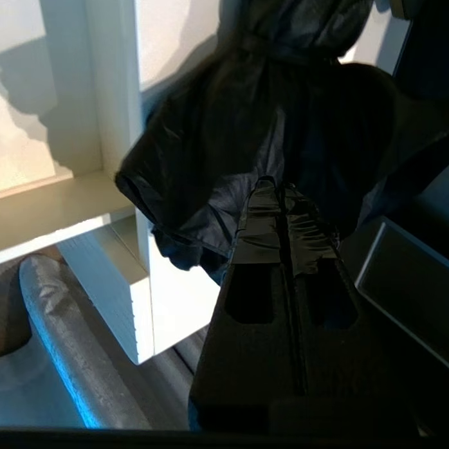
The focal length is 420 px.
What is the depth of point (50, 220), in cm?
34.2
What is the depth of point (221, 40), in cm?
26.0
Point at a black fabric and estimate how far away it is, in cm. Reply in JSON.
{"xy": [292, 116], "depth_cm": 23.8}
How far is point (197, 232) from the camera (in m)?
0.226
